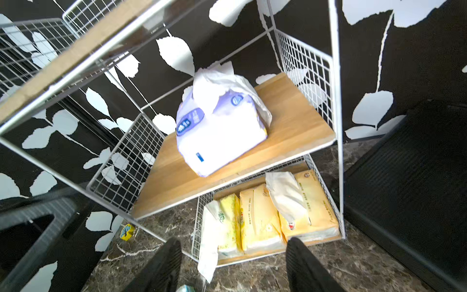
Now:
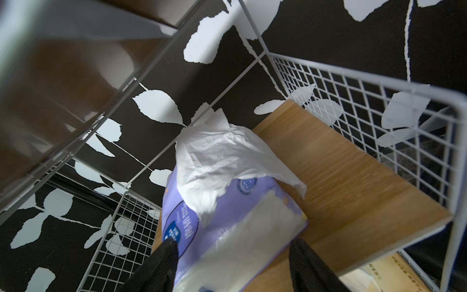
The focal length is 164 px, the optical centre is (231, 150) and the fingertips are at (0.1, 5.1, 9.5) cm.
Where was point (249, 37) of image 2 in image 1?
[265, 13]
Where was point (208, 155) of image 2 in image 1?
[217, 82]
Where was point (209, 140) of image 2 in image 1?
[219, 76]
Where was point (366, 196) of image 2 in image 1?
[302, 126]
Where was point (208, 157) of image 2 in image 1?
[217, 82]
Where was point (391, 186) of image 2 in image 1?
[316, 122]
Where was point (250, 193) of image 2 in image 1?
[237, 105]
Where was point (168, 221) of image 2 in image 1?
[182, 119]
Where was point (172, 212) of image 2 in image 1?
[185, 115]
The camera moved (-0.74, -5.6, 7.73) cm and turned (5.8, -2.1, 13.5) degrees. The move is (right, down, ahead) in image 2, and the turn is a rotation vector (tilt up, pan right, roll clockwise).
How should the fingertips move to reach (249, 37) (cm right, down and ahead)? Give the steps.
Same point in image 1: (265, 13)
Lens distortion: small
Corrected for the turn = (265, 13) rotated by (-5.8, 2.1, -13.5) degrees = (240, 34)
Parallax in x = 240 - 249 = -9 px, too small to triangulate
Estimated depth ≈ 25.5 cm
Right of the camera ≈ 2.9 cm
Down from the camera ≈ -16.4 cm
From the fingertips = (right, down, depth) - fingertips = (2.9, -16.4, 25.5) - (0.1, 5.1, 9.5) = (2.8, -21.5, 16.0) cm
Between the fingers? no
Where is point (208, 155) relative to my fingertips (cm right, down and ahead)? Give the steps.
Same point in image 1: (217, 82)
Lens distortion: small, but non-square pixels can throw off triangulation
Estimated depth ≈ 13.2 cm
Right of the camera = (x - centre x) × depth / focal length = (208 - 231) × 13.2 / 164 = -1.9 cm
Down from the camera = (y - centre y) × depth / focal length = (155 - 150) × 13.2 / 164 = 0.4 cm
From the fingertips = (right, down, depth) - fingertips = (-1.9, 0.4, 13.2) - (0.1, 5.1, 9.5) = (-2.0, -4.7, 3.7) cm
Between the fingers? no
